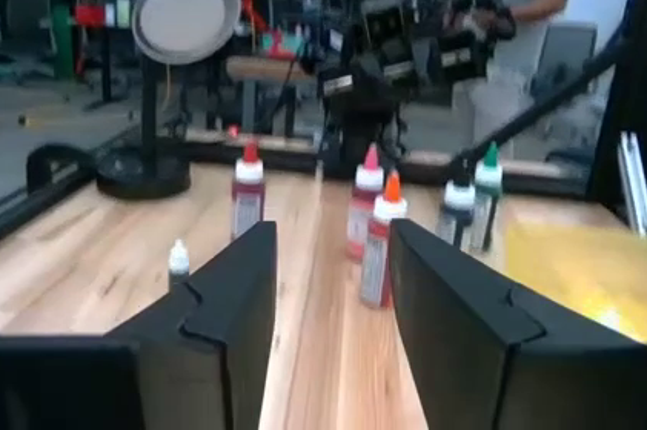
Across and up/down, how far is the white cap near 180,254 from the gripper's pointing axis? The gripper should go 11.0 cm to the left and 17.6 cm down.
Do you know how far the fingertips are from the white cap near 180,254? It's 35.6 cm.
